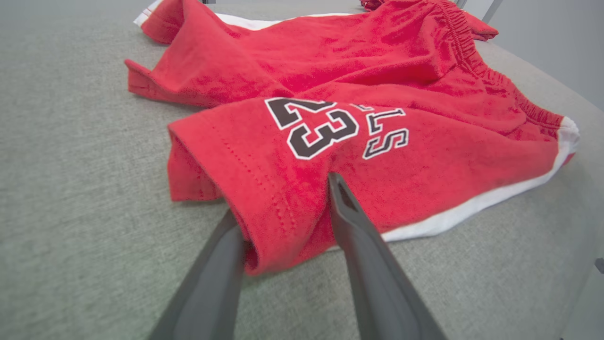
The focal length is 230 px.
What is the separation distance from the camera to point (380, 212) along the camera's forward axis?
4.83 inches

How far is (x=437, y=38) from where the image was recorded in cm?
19.5

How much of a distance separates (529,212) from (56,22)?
0.430 meters

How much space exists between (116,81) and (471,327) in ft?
0.832

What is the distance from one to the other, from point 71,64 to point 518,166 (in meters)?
0.336

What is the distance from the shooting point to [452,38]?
0.197 m

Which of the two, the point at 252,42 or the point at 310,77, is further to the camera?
the point at 252,42

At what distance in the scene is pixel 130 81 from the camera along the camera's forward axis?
5.61 inches

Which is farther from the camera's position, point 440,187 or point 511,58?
point 511,58

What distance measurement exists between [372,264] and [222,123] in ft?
0.260

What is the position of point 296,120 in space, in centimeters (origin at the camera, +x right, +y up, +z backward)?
(-0.2, 2.0, -10.6)

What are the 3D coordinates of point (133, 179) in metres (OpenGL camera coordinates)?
(-0.086, -0.007, -0.117)

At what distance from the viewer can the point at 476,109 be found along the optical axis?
0.184m

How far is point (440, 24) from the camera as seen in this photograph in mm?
198

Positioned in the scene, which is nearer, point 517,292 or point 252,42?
point 517,292

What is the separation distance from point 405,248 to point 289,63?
0.500ft

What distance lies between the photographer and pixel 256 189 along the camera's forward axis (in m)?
0.089

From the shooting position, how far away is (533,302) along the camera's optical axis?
0.385ft

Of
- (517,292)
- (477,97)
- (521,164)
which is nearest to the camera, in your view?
(517,292)

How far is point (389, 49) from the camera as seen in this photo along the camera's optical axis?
20.5 centimetres

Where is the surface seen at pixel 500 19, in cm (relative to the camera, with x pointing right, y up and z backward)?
(79.5, 58.2, -87.6)

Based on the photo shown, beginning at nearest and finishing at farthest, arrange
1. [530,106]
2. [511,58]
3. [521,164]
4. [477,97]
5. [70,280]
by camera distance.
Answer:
[70,280]
[521,164]
[477,97]
[530,106]
[511,58]

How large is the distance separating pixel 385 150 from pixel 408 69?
0.100m
